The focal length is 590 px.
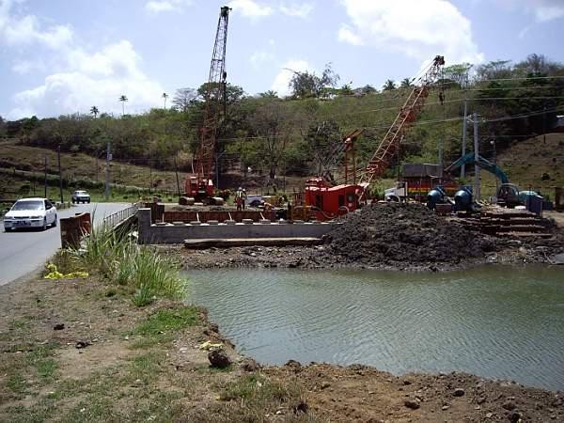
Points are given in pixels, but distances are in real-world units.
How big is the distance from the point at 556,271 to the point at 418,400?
59.7ft

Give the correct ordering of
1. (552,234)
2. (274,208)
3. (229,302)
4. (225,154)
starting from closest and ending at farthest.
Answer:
(229,302) → (552,234) → (274,208) → (225,154)

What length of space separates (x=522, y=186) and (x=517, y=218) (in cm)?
2932

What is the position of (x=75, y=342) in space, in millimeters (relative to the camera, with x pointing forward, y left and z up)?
(9836, 3425, -2177)

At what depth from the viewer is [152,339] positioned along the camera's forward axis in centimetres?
1004

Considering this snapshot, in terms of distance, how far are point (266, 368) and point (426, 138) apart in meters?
68.5

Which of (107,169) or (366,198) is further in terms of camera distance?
(107,169)

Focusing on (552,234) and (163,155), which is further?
(163,155)

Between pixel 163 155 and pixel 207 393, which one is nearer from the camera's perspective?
pixel 207 393

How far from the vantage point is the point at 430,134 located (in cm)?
7550

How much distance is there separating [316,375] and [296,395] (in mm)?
2316

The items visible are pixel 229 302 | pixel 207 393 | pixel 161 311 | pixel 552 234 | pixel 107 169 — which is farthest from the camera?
pixel 107 169

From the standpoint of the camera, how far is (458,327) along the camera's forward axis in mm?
15258

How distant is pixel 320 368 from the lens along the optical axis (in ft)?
34.8

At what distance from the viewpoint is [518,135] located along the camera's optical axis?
71.6 metres

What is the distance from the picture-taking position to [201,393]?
7668mm

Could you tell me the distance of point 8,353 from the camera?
9.04m

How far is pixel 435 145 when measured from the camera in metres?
71.6

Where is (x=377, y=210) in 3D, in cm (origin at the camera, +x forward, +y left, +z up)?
(2953, -476, 7)

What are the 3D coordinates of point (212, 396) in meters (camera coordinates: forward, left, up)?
(7.59, 0.89, -2.37)

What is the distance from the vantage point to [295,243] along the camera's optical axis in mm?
29328

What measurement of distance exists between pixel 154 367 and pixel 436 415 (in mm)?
4111

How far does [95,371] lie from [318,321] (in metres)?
8.30
